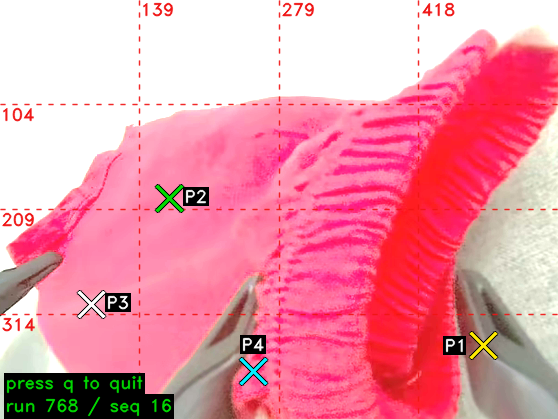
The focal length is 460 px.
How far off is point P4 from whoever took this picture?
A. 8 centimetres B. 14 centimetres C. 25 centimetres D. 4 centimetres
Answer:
A
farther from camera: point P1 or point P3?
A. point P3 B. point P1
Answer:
A
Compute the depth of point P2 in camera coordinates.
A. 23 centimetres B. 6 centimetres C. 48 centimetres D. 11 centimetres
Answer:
A
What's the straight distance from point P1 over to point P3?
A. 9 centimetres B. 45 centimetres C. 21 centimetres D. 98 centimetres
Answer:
C
